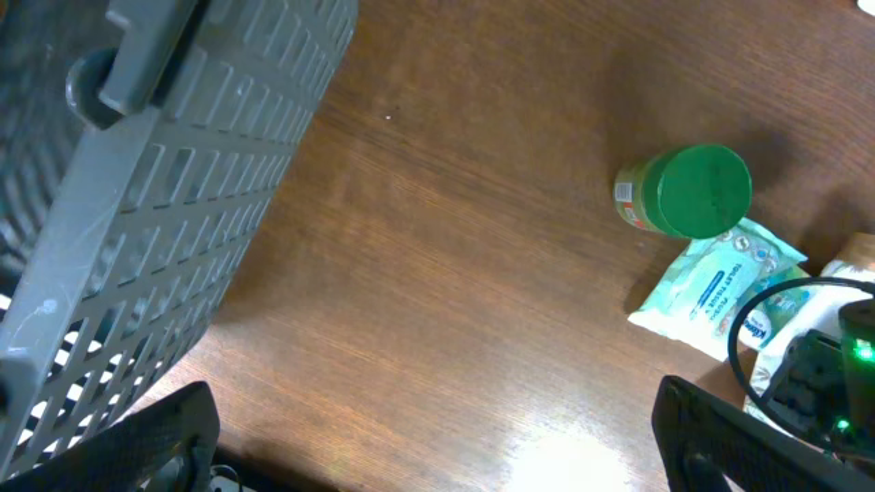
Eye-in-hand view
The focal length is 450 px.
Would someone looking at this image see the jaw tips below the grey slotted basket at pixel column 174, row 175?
Yes.
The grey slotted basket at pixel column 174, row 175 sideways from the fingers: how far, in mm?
Left: 109 mm.
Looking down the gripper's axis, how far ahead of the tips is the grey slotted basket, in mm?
105 mm.
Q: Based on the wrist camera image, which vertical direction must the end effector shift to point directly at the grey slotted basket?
Up.
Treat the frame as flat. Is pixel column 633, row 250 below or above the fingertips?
Above.
